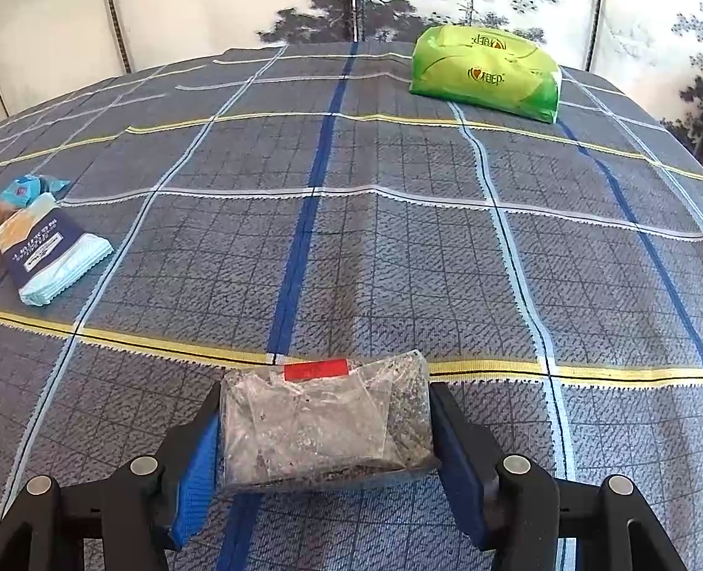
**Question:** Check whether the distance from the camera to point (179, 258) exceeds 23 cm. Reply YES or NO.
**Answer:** NO

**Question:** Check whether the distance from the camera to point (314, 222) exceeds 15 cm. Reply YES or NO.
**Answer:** YES

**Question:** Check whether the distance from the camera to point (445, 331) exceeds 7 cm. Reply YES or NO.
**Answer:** YES

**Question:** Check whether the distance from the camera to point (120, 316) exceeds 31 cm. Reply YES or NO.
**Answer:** NO

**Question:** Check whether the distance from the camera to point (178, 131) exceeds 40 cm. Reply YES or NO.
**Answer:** NO

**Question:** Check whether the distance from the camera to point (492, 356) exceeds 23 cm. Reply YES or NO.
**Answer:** NO

